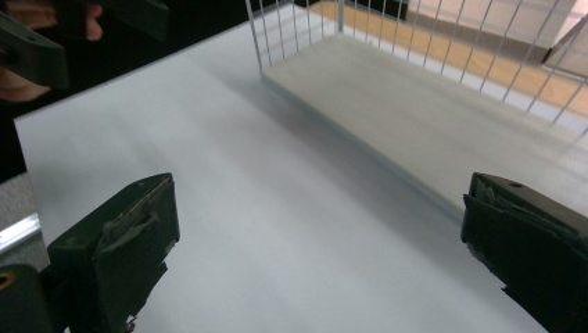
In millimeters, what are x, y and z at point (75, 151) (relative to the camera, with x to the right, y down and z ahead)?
(-268, -17, 368)

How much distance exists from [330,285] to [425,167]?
14.0 centimetres

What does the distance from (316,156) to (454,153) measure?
0.444ft

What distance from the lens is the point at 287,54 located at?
0.459m

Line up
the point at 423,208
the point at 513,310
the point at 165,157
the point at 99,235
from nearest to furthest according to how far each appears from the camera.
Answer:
1. the point at 99,235
2. the point at 513,310
3. the point at 423,208
4. the point at 165,157

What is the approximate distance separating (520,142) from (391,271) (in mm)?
184

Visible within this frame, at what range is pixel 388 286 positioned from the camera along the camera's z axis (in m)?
0.233

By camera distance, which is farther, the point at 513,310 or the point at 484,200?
the point at 513,310

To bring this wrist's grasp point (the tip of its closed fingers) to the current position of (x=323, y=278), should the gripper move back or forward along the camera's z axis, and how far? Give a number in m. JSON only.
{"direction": "forward", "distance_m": 0.130}

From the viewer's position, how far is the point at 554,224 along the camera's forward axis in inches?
2.60

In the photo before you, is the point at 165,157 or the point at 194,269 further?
the point at 165,157

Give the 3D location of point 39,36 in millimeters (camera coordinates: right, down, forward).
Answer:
(-115, -59, 136)

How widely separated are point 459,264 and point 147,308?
0.251 m

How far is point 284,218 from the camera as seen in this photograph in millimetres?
282

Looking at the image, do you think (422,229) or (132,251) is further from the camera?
(422,229)

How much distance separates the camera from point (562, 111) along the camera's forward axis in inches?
11.63

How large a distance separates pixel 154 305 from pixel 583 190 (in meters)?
0.365

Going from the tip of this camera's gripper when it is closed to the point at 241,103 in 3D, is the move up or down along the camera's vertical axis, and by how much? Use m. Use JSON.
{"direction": "up", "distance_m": 0.090}

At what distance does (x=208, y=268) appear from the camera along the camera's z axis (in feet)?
0.843

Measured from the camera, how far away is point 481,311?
0.215m

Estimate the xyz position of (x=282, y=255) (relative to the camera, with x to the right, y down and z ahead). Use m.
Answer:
(-0.010, 0.077, 0.258)

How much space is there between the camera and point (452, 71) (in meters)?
0.385

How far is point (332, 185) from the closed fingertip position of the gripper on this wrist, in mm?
191

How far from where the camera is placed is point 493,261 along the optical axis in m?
0.080

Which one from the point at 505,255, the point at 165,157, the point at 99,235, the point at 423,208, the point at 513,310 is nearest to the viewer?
the point at 99,235

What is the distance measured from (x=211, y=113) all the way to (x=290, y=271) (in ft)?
0.776

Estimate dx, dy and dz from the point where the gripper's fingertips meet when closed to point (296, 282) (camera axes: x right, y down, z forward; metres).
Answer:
(-0.007, 0.087, 0.130)
